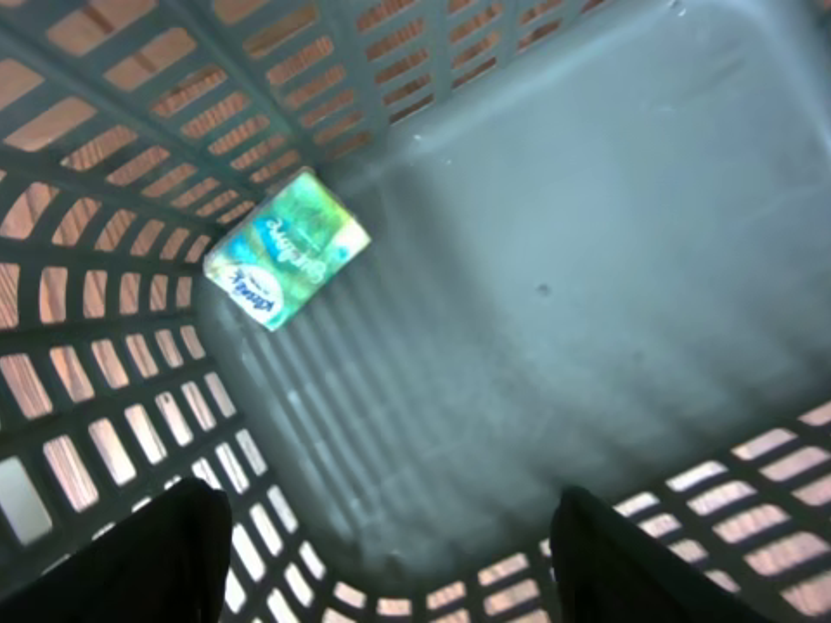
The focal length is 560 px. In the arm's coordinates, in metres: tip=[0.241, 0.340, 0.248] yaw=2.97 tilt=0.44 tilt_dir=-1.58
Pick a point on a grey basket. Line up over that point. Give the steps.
Grey basket: at (629, 172)
Where the gripper would land: (409, 363)
Error right in the image: about 0.117 m
Error up in the image: about 0.106 m
Image right, in the arm's axes = (cos(yaw), sin(yaw)) = (cos(2.97), sin(2.97)) = (-0.985, 0.171)
Image up, in the arm's axes = (-sin(yaw), cos(yaw)) = (-0.171, -0.985)
Move = error right * image right + error up * image up = 0.117 * (-0.985, 0.171) + 0.106 * (-0.171, -0.985) = (-0.133, -0.084) m
Goal = tip + move = (0.241, 0.340) + (-0.133, -0.084) = (0.108, 0.256) m
Length of the move = sqrt((-0.133)^2 + (-0.084)^2) = 0.157 m
Lined up to begin with (within 0.02 m)? 0.157 >= 0.02, so no
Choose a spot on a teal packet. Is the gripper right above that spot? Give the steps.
Teal packet: at (298, 239)
Where the gripper would land: (409, 363)
Error right in the image: about -0.056 m
Error up in the image: about 0.066 m
Image right, in the arm's axes = (cos(yaw), sin(yaw)) = (cos(2.97), sin(2.97)) = (-0.985, 0.171)
Image up, in the arm's axes = (-sin(yaw), cos(yaw)) = (-0.171, -0.985)
Move = error right * image right + error up * image up = -0.056 * (-0.985, 0.171) + 0.066 * (-0.171, -0.985) = (0.044, -0.075) m
Goal = tip + move = (0.241, 0.340) + (0.044, -0.075) = (0.285, 0.265) m
Length of the move = sqrt(0.044^2 + (-0.075)^2) = 0.087 m
Lined up (within 0.02 m)? 0.087 >= 0.02, so no
